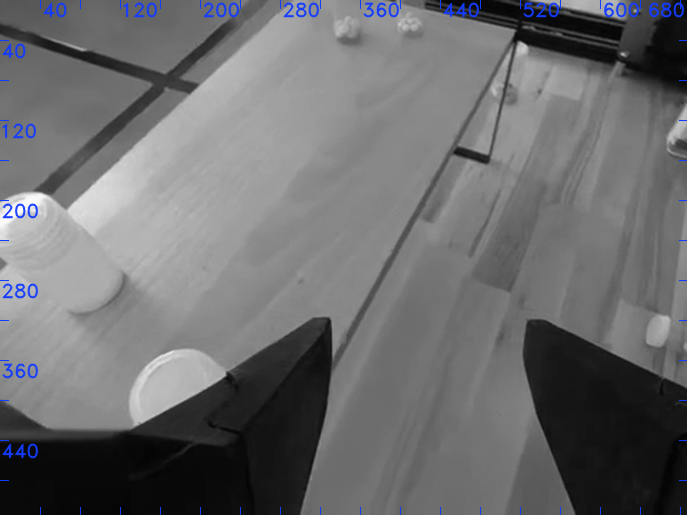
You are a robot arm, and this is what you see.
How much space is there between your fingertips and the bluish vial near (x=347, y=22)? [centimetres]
33.5 cm
